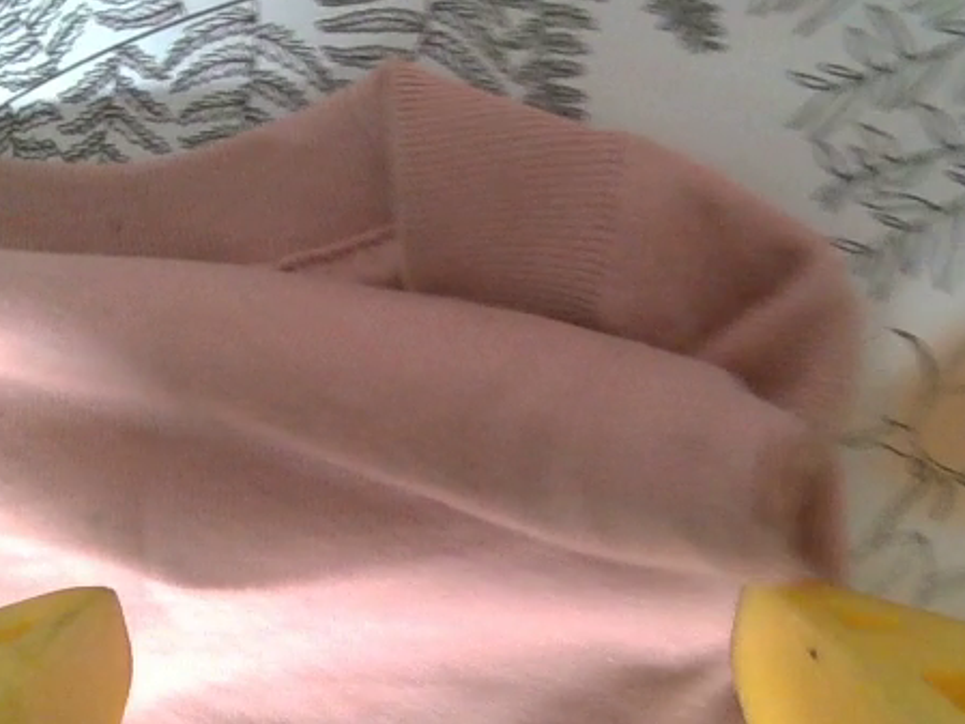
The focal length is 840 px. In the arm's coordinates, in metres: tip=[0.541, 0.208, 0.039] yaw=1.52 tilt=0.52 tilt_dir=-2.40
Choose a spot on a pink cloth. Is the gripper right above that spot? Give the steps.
Pink cloth: pixel (424, 394)
Spot straight below the gripper: (460, 589)
Error right in the picture ≈ -0.002 m
Error up in the picture ≈ 0.025 m
Picture right, in the arm's axes = (cos(yaw), sin(yaw)) = (cos(1.52), sin(1.52)) = (0.051, 0.999)
Picture up, in the arm's axes = (-sin(yaw), cos(yaw)) = (-0.999, 0.051)
Move = error right × picture right + error up × picture up = -0.002 × (0.051, 0.999) + 0.025 × (-0.999, 0.051) = (-0.025, -0.001) m
New position = tip + move = (0.541, 0.208) + (-0.025, -0.001) = (0.516, 0.207) m
Length of the move = √((-0.025)² + (-0.001)²) = 0.025 m
Lined up (within 0.02 m)? 0.025 ≥ 0.02, so no
